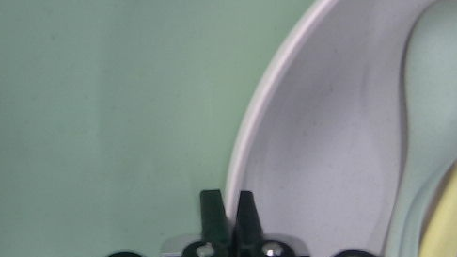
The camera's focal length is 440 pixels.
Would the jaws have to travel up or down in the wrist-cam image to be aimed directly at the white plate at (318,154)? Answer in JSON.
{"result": "up"}
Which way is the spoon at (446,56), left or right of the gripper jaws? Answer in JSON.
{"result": "right"}
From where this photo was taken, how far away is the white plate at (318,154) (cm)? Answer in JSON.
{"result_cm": 17.9}
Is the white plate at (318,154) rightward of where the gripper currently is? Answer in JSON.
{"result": true}
